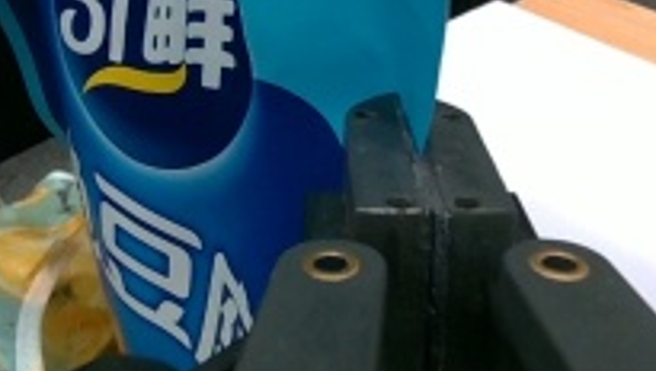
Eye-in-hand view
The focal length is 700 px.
[INFO] the surface at (539, 145) range from camera: 416 millimetres
[INFO] the surface at (548, 164) z-depth: 402 millimetres
[INFO] the surface at (120, 161) depth: 183 millimetres
[INFO] range to the surface at (59, 62): 185 millimetres
[INFO] sensor-to-surface at (382, 7) distance: 113 millimetres
[INFO] the surface at (126, 135) depth estimate: 179 millimetres
